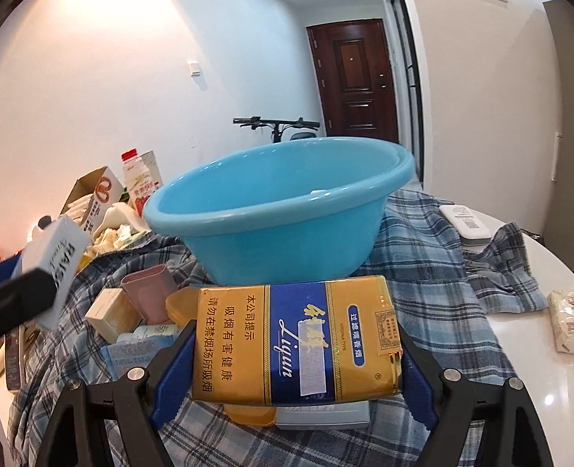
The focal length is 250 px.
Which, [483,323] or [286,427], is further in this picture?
[483,323]

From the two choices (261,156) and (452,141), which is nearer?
(261,156)

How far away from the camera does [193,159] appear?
4.080ft

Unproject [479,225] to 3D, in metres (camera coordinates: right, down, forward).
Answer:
(0.268, -0.018, 0.271)

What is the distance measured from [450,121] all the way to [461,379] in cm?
145.9

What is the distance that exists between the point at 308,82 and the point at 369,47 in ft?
3.855

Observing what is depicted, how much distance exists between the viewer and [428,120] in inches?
46.68

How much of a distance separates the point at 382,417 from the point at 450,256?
192 millimetres

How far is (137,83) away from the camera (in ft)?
2.723

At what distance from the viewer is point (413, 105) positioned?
7.178 ft

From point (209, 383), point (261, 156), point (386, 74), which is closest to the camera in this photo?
point (209, 383)

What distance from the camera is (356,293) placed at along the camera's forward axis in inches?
3.87

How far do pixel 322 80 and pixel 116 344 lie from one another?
407.9 centimetres

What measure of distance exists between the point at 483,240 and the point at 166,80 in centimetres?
138.4

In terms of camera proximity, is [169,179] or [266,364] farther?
[169,179]

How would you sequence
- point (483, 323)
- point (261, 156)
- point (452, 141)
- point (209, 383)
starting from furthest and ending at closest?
1. point (452, 141)
2. point (261, 156)
3. point (483, 323)
4. point (209, 383)

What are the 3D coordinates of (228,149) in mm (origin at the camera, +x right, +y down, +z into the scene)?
(-382, -553, 1524)

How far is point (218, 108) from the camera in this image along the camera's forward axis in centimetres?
139.4

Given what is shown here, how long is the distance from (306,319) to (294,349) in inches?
0.52

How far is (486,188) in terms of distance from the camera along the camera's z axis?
1132 mm

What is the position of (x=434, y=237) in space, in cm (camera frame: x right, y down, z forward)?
(19.4, 0.2, 28.6)

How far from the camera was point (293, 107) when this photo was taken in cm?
250.3

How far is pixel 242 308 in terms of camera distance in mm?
100
